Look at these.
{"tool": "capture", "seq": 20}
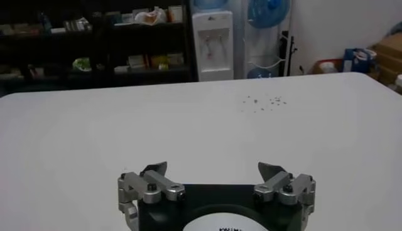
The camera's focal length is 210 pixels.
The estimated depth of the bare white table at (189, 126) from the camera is 1.5ft.
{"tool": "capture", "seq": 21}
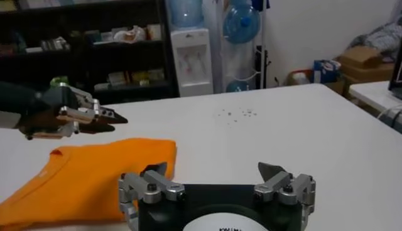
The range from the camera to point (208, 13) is 5.9ft.
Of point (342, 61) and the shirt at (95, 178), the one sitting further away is point (342, 61).
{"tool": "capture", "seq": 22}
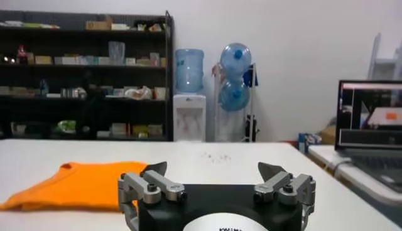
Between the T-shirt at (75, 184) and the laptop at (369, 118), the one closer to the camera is the T-shirt.
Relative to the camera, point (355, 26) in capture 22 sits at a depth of 7.0ft.
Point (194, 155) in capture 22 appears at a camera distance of 2.3ft.
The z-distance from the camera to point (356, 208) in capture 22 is 1.4ft.
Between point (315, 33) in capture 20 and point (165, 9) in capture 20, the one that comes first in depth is point (165, 9) in capture 20.
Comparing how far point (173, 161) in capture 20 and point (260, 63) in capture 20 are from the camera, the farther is point (260, 63) in capture 20.
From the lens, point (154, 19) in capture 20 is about 5.1ft away.
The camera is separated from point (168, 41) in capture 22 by 6.8ft.
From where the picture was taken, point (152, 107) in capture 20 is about 1.8ft away.
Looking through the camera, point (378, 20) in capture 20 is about 5.9ft away.
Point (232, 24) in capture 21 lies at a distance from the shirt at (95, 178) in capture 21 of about 4.8ft.
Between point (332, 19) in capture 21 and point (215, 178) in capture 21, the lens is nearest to point (215, 178) in capture 21.
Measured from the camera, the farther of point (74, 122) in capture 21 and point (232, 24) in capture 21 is point (232, 24) in capture 21.
